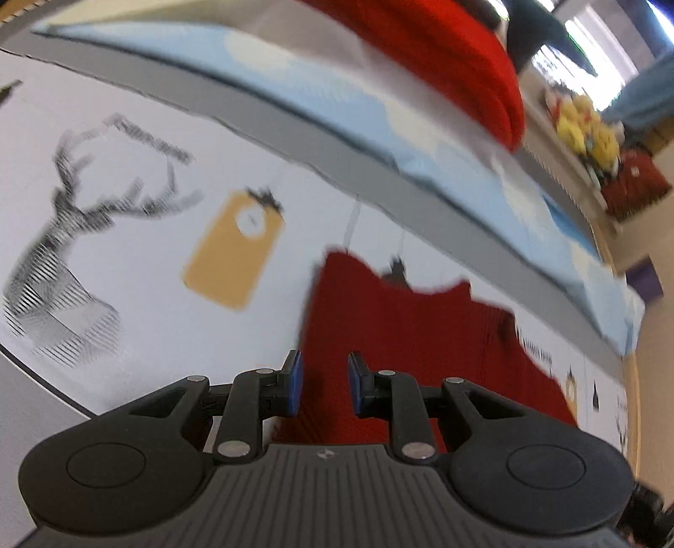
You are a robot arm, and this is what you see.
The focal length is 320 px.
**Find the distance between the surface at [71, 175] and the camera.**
8.7in.

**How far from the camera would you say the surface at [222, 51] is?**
14.4in.

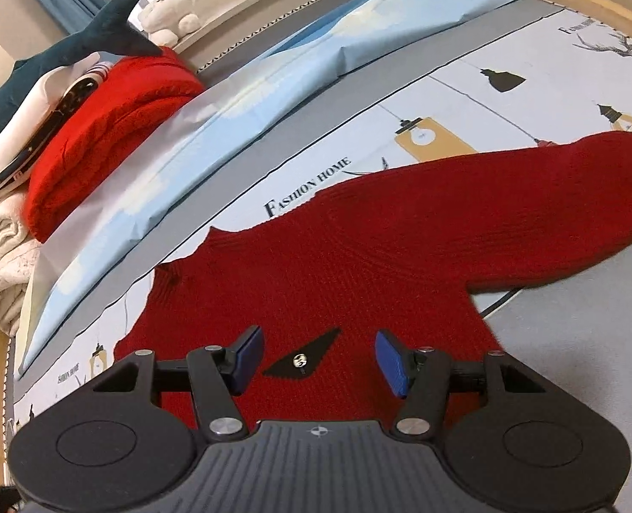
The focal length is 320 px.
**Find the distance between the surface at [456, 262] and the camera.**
10.4in.

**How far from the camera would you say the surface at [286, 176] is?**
17.6in.

